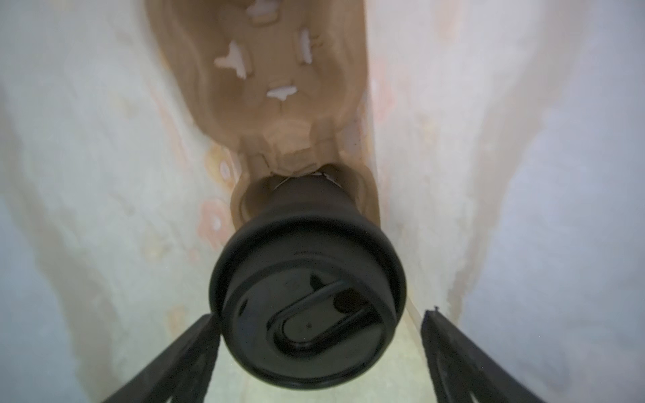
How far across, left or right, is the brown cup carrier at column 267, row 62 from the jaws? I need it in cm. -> Measured left/right from the fingertips, the brown cup carrier at column 267, row 62 sits 3.3 centimetres left.
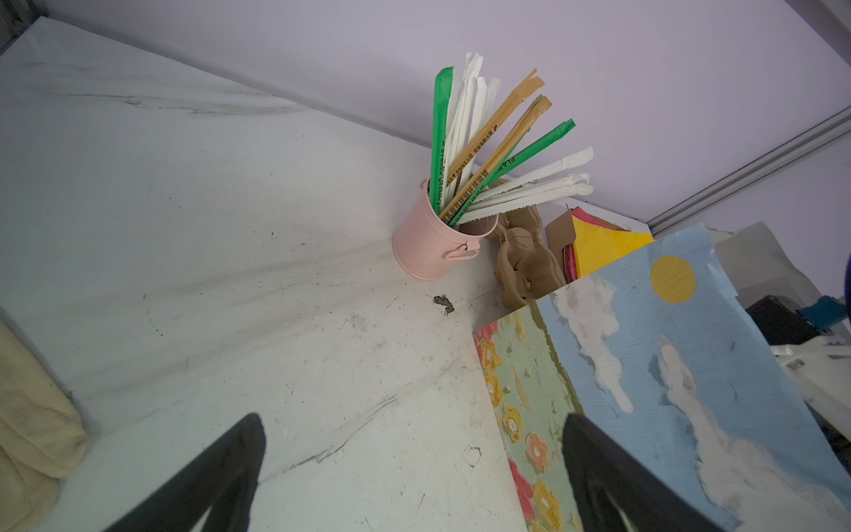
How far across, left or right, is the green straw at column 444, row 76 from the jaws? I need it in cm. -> Measured left/right from the fingertips, the green straw at column 444, row 76 sits 2.4 centimetres right.
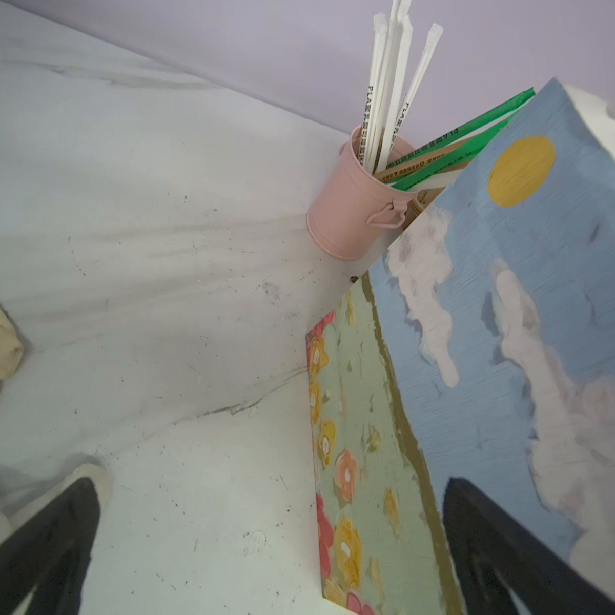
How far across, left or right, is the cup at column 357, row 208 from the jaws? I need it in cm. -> Measured left/right from the fingertips, the cup at column 357, row 208 sits 9.2 centimetres right.
